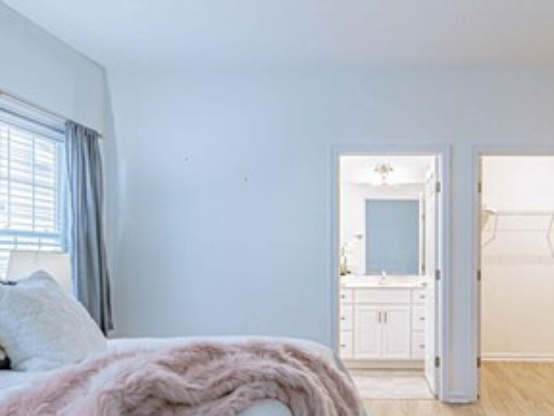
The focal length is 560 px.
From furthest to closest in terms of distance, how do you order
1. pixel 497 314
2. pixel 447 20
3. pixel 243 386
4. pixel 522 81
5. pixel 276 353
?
pixel 497 314, pixel 522 81, pixel 447 20, pixel 276 353, pixel 243 386

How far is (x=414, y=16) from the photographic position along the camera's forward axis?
354cm

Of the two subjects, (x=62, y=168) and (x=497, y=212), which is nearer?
(x=62, y=168)

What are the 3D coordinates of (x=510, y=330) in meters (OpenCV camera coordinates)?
(2.69, 1.40, 6.01)

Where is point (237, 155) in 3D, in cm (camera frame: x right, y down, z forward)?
(-27, -40, 475)

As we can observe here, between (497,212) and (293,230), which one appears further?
(497,212)

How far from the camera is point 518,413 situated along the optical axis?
380 cm

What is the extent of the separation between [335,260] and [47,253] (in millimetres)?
2027

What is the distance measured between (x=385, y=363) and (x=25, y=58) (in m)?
3.99

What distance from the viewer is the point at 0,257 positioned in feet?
12.7

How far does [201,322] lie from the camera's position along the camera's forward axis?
4.69m

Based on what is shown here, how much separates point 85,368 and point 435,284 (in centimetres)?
325

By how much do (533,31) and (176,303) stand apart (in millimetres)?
3362

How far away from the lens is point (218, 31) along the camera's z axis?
13.3 ft

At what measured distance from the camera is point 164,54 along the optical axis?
4599mm

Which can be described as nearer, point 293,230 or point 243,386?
point 243,386

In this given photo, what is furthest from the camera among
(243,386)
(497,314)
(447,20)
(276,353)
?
(497,314)

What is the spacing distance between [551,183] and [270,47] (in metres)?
3.77

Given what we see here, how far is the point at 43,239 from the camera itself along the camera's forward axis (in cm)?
426

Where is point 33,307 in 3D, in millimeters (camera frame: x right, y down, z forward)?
(-904, 396, 2378)

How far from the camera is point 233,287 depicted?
4.67 m

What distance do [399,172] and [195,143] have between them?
2373 mm

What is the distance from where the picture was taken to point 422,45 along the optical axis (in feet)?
13.0
